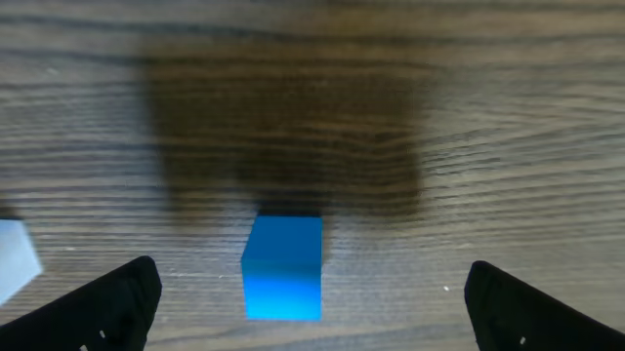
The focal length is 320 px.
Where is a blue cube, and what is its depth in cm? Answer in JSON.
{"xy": [283, 268], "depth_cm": 10.0}
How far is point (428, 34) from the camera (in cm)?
9.6
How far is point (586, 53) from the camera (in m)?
0.097
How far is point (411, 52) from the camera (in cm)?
9.8
